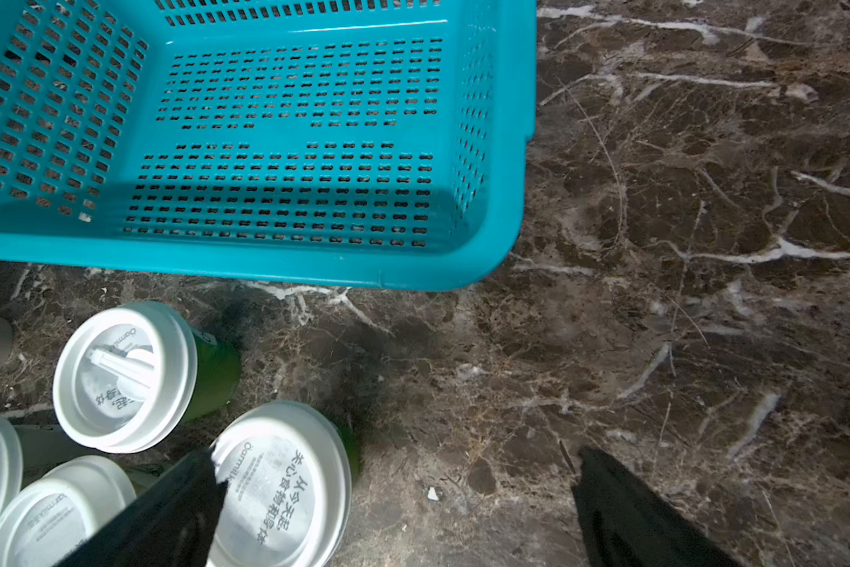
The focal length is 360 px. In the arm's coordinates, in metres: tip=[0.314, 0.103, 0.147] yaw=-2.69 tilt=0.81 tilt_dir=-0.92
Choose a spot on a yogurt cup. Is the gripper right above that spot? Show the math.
Yogurt cup: pixel (144, 373)
Spot straight below the gripper: (440, 421)
Offset right in the picture ≈ -0.147 m
Offset up in the picture ≈ 0.024 m
Picture right, in the arm's axes = (cos(yaw), sin(yaw)) = (cos(-2.69), sin(-2.69)) = (-0.900, -0.436)
Picture up, in the arm's axes = (-sin(yaw), cos(yaw)) = (0.436, -0.900)
Move = offset right × picture right + offset up × picture up = -0.147 × (-0.900, -0.436) + 0.024 × (0.436, -0.900) = (0.143, 0.042) m
New position = tip + move = (0.314, 0.103) + (0.143, 0.042) = (0.457, 0.145) m
Distance to move = √(0.143² + 0.042²) = 0.149 m
Lined up (within 0.02 m)? 0.149 ≥ 0.02, so no
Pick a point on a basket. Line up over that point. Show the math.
Basket: pixel (227, 101)
Spot straight below the gripper: (440, 421)
Offset right in the picture ≈ -0.176 m
Offset up in the picture ≈ 0.239 m
Picture right, in the arm's axes = (cos(yaw), sin(yaw)) = (cos(-2.69), sin(-2.69)) = (-0.900, -0.436)
Picture up, in the arm's axes = (-sin(yaw), cos(yaw)) = (0.436, -0.900)
Move = offset right × picture right + offset up × picture up = -0.176 × (-0.900, -0.436) + 0.239 × (0.436, -0.900) = (0.263, -0.138) m
New position = tip + move = (0.314, 0.103) + (0.263, -0.138) = (0.577, -0.035) m
Distance to move = √(0.263² + (-0.138)²) = 0.297 m
Lined up to begin with (within 0.02 m)? 0.297 ≥ 0.02, so no
